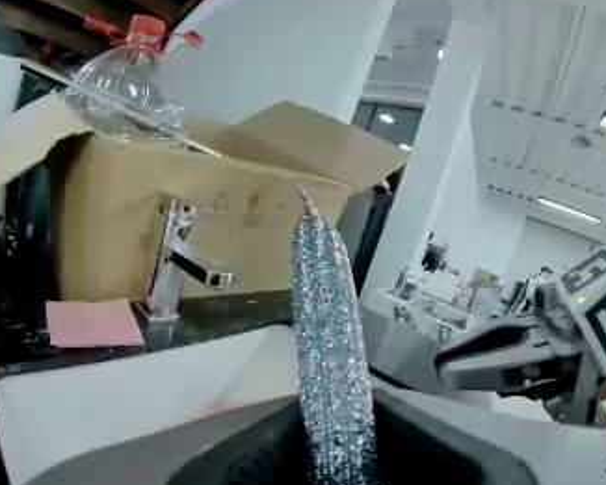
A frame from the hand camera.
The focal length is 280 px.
### For this image, is the camera closer to the surface at (x=220, y=437) or not, when compared with the surface at (x=402, y=281)? Return a boolean.
True

### What is the distance between the camera and the surface at (x=387, y=290)? In m, please. Tell me briefly.
Approximately 1.27m.

### Depth of the surface at (x=491, y=36) from the viewer? In m, please. Answer in a sentence.
The surface at (x=491, y=36) sits about 1.40m away.

### Depth reading at the surface at (x=121, y=417)? In m, please. Tell me briefly.
Around 0.21m.

